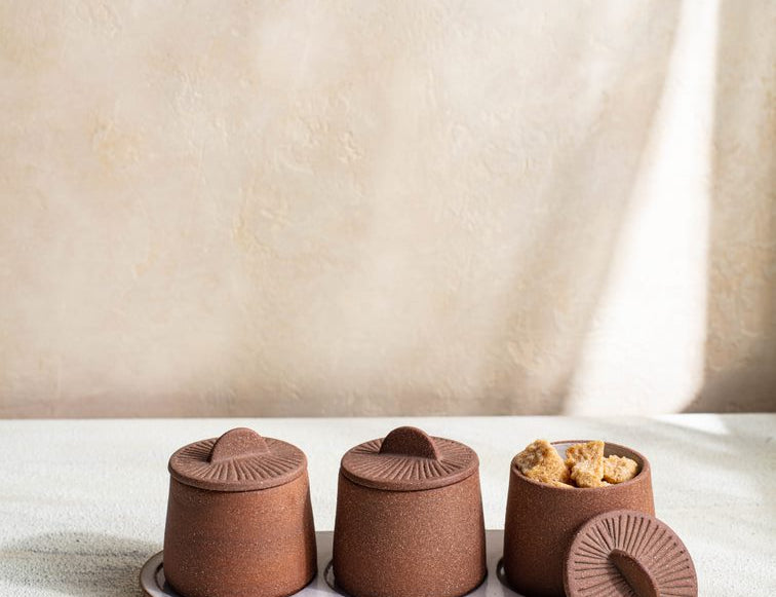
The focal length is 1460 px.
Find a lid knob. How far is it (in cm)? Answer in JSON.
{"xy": [410, 443], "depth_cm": 83.7}
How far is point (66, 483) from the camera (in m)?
1.098
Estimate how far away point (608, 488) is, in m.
0.809
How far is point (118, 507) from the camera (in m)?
1.043
